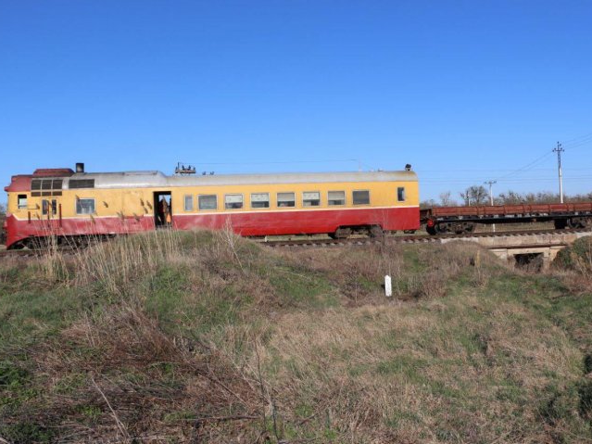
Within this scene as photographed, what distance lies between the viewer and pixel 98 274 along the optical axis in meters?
9.11

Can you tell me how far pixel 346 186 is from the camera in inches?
724

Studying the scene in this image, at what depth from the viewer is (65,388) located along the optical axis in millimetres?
4732

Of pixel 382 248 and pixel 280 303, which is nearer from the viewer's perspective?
pixel 280 303

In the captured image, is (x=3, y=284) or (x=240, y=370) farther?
(x=3, y=284)

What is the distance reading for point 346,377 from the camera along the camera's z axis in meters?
5.07

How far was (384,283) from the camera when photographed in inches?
462

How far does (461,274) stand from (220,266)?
625 centimetres

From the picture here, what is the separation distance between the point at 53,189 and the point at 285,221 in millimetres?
8576

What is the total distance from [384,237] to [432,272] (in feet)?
12.7

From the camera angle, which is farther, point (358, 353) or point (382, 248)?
point (382, 248)

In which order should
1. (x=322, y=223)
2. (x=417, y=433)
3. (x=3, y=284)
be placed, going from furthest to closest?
(x=322, y=223) > (x=3, y=284) > (x=417, y=433)

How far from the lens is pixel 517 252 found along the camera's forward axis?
18.4 metres

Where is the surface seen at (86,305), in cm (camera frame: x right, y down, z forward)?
(-331, 132, 758)

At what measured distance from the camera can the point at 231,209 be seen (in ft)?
59.0

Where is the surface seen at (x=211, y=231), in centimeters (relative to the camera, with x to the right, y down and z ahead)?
(-252, 28, 1423)

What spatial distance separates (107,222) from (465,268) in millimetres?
12401

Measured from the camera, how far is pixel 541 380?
17.6 feet

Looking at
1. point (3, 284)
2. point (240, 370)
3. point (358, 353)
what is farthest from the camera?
point (3, 284)

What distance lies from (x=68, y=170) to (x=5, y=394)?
1531 centimetres

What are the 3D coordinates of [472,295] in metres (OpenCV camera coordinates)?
(3.65, 1.52, 9.75)

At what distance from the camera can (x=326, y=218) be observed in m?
18.2

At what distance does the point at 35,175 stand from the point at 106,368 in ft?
50.1
